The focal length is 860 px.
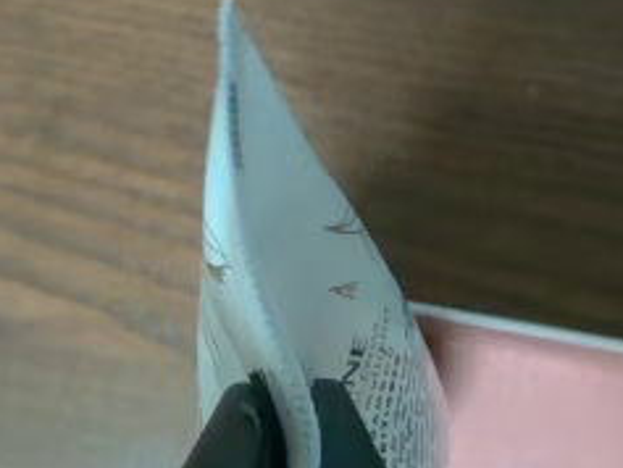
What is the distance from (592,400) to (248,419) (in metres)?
0.20

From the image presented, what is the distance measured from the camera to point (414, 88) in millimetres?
285

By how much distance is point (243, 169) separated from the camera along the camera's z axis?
10.7 cm

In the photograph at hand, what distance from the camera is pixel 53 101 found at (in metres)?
0.30

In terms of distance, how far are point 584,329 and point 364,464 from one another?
0.675 ft

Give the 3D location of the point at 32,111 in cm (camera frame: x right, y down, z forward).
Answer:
(-9.9, -4.3, 29.6)

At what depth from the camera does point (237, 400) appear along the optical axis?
3.47 inches

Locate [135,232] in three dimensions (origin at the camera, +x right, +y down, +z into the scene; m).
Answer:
(-0.059, -0.001, 0.286)

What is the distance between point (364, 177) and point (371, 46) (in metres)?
0.05

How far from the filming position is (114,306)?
0.28m

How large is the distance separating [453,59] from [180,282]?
4.63 inches

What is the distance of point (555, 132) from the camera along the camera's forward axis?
0.28 m

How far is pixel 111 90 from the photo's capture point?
295mm

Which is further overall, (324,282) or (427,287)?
(427,287)

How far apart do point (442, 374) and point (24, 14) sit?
19.3 cm

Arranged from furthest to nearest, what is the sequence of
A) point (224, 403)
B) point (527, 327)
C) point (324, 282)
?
point (527, 327), point (324, 282), point (224, 403)

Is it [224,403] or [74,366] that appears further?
[74,366]

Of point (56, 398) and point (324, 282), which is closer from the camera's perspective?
point (324, 282)

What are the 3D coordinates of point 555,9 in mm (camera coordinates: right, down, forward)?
(82, -76, 284)

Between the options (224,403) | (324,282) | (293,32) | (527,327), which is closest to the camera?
(224,403)

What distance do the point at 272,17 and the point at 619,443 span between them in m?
0.17

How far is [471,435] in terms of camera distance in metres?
0.27

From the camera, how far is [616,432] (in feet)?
0.86
